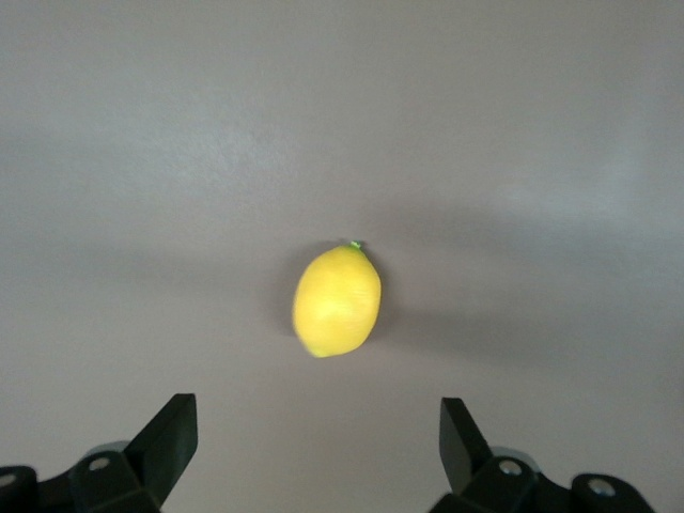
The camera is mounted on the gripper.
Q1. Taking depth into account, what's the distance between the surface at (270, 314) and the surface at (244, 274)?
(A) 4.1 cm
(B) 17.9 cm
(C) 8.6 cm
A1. (A) 4.1 cm

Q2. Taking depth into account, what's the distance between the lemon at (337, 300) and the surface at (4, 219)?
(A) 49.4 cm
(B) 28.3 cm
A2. (B) 28.3 cm

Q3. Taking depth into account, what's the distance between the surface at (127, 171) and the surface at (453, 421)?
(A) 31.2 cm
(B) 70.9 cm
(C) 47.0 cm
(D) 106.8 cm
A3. (A) 31.2 cm

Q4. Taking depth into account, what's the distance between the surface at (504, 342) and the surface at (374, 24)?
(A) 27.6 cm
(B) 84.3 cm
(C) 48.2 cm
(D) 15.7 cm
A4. (A) 27.6 cm

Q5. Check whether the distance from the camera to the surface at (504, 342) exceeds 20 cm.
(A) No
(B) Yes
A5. (B) Yes

